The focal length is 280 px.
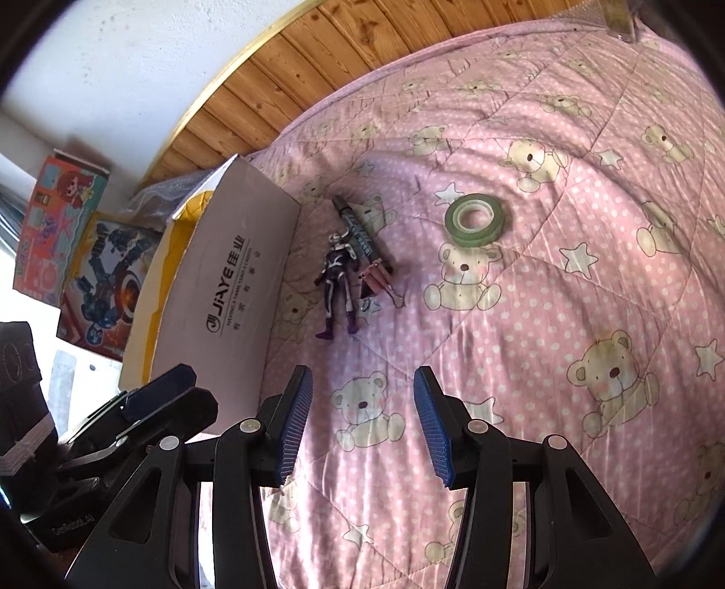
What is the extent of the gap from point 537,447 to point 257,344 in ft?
0.89

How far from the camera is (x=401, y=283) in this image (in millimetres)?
225

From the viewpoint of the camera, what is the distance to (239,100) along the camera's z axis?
1.575 ft

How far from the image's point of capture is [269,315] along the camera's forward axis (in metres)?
0.30

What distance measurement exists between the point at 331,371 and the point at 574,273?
8.01 inches

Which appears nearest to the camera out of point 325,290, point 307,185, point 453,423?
point 453,423

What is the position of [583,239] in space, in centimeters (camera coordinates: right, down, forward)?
(15.9, -4.3, 14.7)

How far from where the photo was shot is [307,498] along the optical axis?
7.47 inches

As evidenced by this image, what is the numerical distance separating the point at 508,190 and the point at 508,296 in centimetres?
9.6

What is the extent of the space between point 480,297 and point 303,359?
164mm

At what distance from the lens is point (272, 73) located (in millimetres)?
426

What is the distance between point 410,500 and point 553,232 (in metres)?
0.21

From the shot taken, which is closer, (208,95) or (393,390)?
(393,390)

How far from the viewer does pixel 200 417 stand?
0.10 meters

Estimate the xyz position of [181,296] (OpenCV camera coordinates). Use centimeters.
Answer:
(-15.8, -0.3, 21.3)

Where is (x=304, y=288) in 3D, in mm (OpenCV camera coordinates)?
(-58, -12, 294)

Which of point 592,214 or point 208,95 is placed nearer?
point 592,214

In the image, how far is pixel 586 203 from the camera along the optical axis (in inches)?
5.90

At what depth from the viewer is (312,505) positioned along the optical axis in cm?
18.4

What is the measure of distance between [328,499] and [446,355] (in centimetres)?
14.9

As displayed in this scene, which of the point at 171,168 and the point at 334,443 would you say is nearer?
the point at 334,443

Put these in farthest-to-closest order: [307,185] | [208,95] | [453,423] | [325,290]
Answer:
[208,95], [307,185], [325,290], [453,423]

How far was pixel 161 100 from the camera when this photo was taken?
43.4cm
